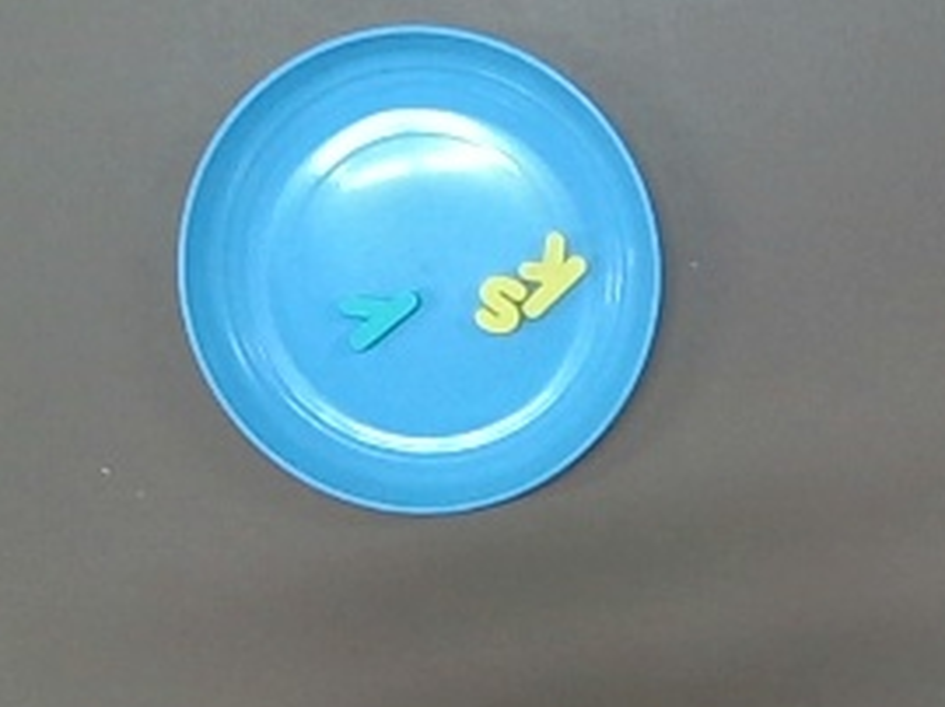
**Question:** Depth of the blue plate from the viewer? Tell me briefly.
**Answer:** That's 0.564 m.

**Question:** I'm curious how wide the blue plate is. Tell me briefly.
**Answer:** I'd put it at 0.198 m.

